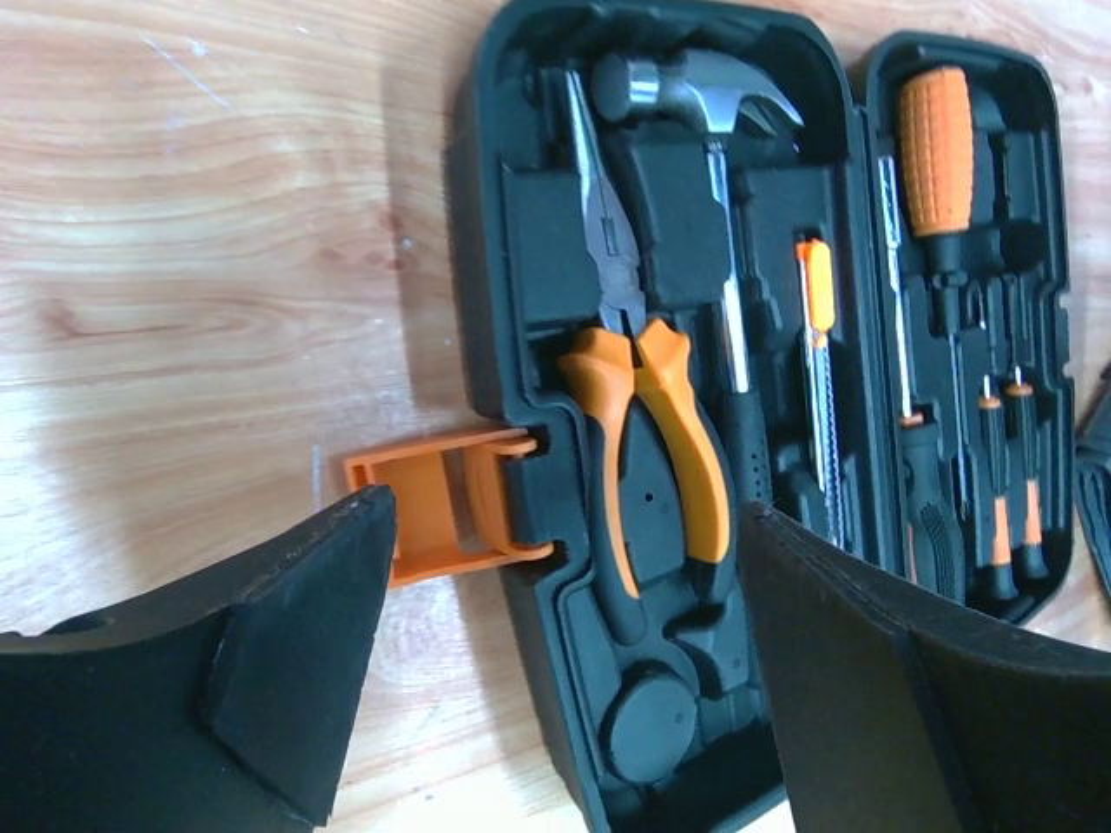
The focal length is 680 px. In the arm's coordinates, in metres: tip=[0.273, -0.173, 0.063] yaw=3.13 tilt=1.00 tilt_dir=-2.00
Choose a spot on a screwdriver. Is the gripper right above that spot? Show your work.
Screwdriver: at (934, 111)
Going straight down, the gripper lands at: (501, 493)
Gap right in the picture ≈ 0.181 m
Gap up in the picture ≈ 0.144 m
Picture right, in the arm's axes = (cos(yaw), sin(yaw)) = (cos(3.13), sin(3.13)) = (-1.000, 0.012)
Picture up, in the arm's axes = (-sin(yaw), cos(yaw)) = (-0.012, -1.000)
Move = gap right * picture right + gap up * picture up = 0.181 * (-1.000, 0.012) + 0.144 * (-0.012, -1.000) = (-0.183, -0.142) m
New position = tip + move = (0.273, -0.173) + (-0.183, -0.142) = (0.090, -0.315) m
Distance to move = sqrt((-0.183)^2 + (-0.142)^2) = 0.232 m
Lined up (within 0.02 m)? 0.232 >= 0.02, so no
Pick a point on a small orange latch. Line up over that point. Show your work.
Small orange latch: at (434, 547)
Going straight down, the gripper lands at: (501, 493)
Gap right in the picture ≈ -0.010 m
Gap up in the picture ≈ -0.017 m
Picture right, in the arm's axes = (cos(yaw), sin(yaw)) = (cos(3.13), sin(3.13)) = (-1.000, 0.012)
Picture up, in the arm's axes = (-sin(yaw), cos(yaw)) = (-0.012, -1.000)
Move = gap right * picture right + gap up * picture up = -0.010 * (-1.000, 0.012) + (-0.017) * (-0.012, -1.000) = (0.010, 0.017) m
New position = tip + move = (0.273, -0.173) + (0.010, 0.017) = (0.283, -0.156) m
Distance to move = sqrt(0.010^2 + 0.017^2) = 0.01972 m
Lined up before the move (within 0.02 m)? 0.01972 < 0.02, so yes
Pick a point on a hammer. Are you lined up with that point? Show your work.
Hammer: at (700, 87)
Going straight down, the gripper lands at: (501, 493)
Gap right in the picture ≈ 0.061 m
Gap up in the picture ≈ 0.120 m
Picture right, in the arm's axes = (cos(yaw), sin(yaw)) = (cos(3.13), sin(3.13)) = (-1.000, 0.012)
Picture up, in the arm's axes = (-sin(yaw), cos(yaw)) = (-0.012, -1.000)
Move = gap right * picture right + gap up * picture up = 0.061 * (-1.000, 0.012) + 0.120 * (-0.012, -1.000) = (-0.062, -0.119) m
New position = tip + move = (0.273, -0.173) + (-0.062, -0.119) = (0.211, -0.292) m
Distance to move = sqrt((-0.062)^2 + (-0.119)^2) = 0.134 m
Lined up (within 0.02 m)? 0.134 >= 0.02, so no
